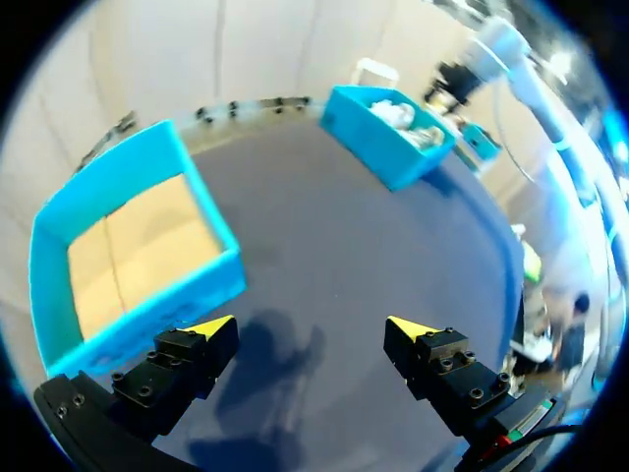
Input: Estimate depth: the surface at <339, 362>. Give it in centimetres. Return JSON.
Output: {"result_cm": 28.9}
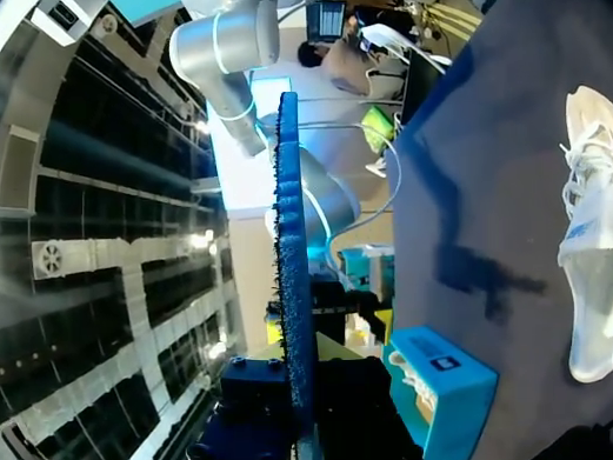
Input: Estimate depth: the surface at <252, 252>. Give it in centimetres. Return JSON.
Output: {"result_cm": 239.7}
